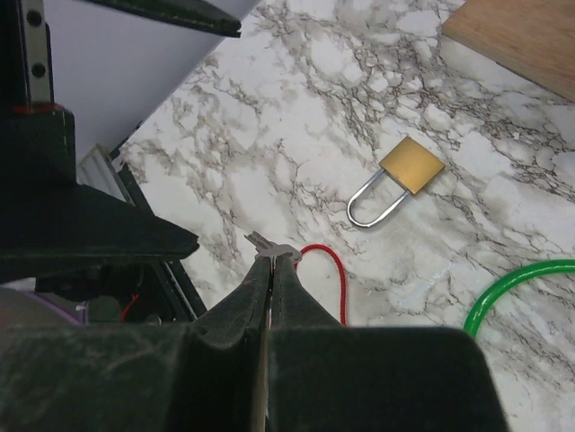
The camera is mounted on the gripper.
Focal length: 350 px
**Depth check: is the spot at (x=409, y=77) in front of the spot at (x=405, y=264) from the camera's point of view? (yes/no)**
no

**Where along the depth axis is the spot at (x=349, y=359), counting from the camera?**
32 mm

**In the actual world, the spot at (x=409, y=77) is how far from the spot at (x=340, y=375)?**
471 mm

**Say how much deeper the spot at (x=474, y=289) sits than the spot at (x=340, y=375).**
309 mm

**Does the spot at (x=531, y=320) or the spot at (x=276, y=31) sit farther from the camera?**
the spot at (x=276, y=31)

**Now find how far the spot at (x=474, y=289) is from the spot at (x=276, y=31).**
474 mm

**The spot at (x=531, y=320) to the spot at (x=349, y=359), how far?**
362 mm

